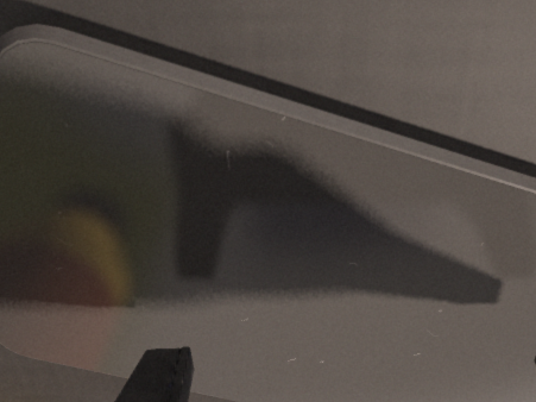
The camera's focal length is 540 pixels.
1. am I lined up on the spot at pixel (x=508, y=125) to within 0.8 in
No
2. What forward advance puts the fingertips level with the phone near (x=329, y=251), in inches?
0.5 in ahead.
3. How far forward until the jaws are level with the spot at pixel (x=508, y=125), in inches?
0.8 in or so.
